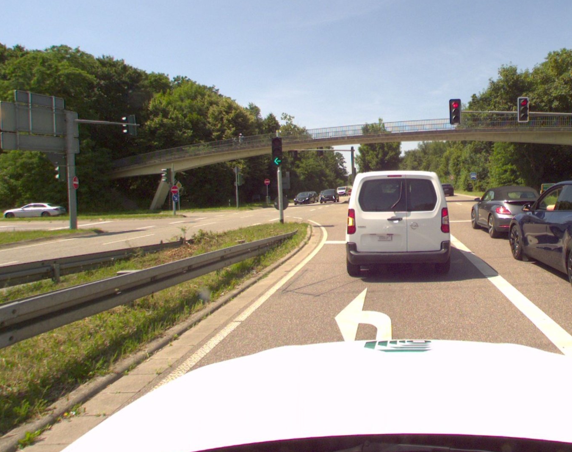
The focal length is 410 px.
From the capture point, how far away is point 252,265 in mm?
8025

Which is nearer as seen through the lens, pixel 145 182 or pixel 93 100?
pixel 93 100

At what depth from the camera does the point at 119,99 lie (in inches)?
2221

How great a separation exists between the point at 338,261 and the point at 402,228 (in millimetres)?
2362

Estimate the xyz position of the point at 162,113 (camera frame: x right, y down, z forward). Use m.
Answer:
(-15.26, -14.68, 58.38)

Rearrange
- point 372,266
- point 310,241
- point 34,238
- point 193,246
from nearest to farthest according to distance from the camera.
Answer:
point 372,266 < point 193,246 < point 310,241 < point 34,238

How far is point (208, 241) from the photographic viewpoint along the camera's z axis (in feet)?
39.3

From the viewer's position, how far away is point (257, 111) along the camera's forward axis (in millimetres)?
77973

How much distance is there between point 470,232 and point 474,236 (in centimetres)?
90

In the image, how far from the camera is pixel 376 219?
6583mm

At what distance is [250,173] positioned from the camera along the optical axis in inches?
2493

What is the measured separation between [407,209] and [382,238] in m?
0.63

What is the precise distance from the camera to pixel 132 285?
5170mm

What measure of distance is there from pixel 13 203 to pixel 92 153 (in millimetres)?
9195

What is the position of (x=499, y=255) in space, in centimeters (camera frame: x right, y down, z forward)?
(453, 67, 805)

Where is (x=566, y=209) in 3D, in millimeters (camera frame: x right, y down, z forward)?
(4313, -200, 5530)

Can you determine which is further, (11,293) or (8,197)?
(8,197)

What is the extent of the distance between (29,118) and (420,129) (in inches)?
1033

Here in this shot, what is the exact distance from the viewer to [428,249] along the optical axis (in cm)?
638

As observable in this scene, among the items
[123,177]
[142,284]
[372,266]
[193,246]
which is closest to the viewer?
[142,284]

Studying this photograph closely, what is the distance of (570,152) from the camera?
1628 inches

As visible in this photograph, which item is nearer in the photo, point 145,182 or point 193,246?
point 193,246

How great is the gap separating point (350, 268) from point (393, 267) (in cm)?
77
